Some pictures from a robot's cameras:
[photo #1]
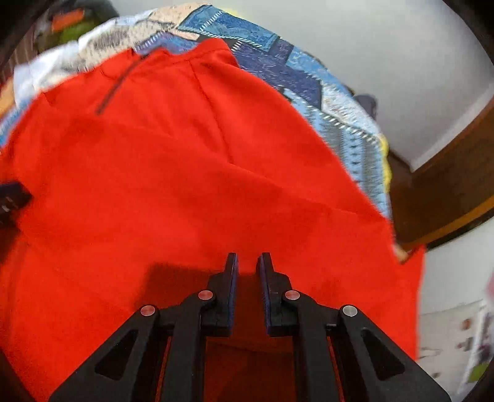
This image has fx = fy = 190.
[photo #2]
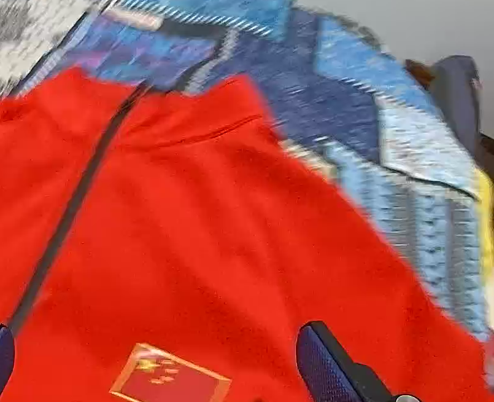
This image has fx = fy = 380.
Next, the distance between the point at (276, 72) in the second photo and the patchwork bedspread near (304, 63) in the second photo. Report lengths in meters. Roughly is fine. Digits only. 0.09
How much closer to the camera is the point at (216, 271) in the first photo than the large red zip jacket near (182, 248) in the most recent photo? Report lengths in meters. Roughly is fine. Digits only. 0.13
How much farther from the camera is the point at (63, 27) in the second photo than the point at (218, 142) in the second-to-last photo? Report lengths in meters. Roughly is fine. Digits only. 0.30
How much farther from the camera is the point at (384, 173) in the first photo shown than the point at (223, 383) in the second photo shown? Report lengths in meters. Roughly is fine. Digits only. 0.04
